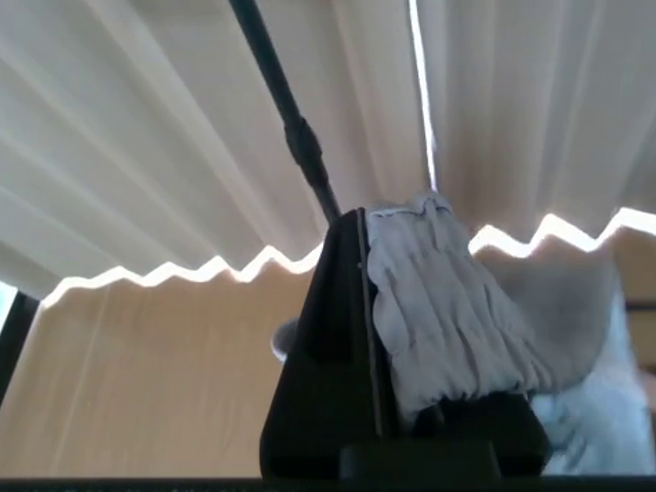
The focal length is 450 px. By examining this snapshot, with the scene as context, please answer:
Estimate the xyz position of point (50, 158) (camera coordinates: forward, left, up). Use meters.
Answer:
(0.991, 0.605, 0.191)

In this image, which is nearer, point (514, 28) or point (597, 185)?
point (514, 28)

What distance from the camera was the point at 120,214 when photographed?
1178 millimetres

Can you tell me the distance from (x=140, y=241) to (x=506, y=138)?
1006mm

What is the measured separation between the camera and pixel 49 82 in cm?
79.8

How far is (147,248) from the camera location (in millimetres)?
1337

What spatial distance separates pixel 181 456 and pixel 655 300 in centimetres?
127.5

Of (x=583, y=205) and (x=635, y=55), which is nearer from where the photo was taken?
(x=635, y=55)

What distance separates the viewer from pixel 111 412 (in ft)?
4.42

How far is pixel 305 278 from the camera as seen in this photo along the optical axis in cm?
134.6

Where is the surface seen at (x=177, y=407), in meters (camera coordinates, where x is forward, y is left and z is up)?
(1.288, 0.428, -0.457)

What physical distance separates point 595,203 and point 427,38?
0.63m

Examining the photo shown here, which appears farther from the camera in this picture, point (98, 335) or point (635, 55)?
point (98, 335)

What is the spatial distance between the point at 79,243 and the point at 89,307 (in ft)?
1.03

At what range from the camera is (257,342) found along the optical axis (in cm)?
130.5

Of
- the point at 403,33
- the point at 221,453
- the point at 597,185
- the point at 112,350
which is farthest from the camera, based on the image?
the point at 112,350

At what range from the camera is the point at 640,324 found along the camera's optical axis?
1035mm

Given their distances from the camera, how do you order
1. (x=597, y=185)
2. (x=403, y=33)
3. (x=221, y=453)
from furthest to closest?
(x=221, y=453)
(x=597, y=185)
(x=403, y=33)

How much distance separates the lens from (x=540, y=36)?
25.66 inches

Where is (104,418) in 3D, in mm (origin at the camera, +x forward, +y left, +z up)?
(1347, 664, -510)

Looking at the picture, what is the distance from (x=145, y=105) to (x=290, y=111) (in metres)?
0.53

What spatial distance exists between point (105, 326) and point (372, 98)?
1171 millimetres

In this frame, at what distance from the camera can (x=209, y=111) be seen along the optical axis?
2.688 feet
